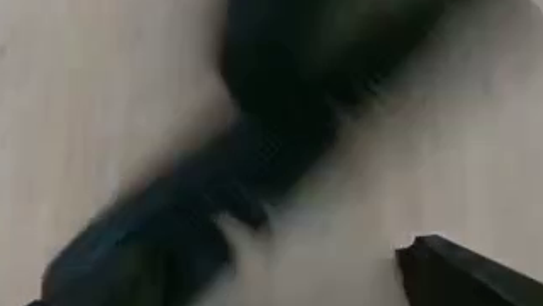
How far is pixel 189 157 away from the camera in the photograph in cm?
12.2

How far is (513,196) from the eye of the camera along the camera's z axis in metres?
0.12

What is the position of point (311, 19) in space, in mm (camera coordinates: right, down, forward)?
(9, -32, 136)

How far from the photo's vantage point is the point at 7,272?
0.11 meters

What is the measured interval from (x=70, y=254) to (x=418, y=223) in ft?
0.24

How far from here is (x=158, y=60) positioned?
0.13 m

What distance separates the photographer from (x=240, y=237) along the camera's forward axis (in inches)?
4.55

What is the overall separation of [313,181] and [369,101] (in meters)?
0.02

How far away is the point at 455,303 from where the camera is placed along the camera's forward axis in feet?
0.29

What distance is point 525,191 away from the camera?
0.12 meters

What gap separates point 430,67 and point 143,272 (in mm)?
82

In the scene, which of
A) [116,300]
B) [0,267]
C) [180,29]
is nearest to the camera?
[116,300]

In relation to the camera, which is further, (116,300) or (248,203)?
(248,203)

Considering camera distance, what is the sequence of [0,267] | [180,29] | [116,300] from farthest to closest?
[180,29] > [0,267] > [116,300]

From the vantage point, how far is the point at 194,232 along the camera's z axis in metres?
0.12

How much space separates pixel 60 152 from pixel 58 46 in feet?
0.10

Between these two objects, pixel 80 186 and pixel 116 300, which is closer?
pixel 116 300

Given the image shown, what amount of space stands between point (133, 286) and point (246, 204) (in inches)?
1.63

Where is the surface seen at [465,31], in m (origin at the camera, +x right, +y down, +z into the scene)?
(0.045, -0.029, 0.133)

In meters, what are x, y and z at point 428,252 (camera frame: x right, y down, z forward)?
(0.027, 0.017, 0.098)

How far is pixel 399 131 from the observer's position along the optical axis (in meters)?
0.12

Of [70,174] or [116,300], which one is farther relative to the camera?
[70,174]

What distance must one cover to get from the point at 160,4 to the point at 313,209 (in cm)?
6.6
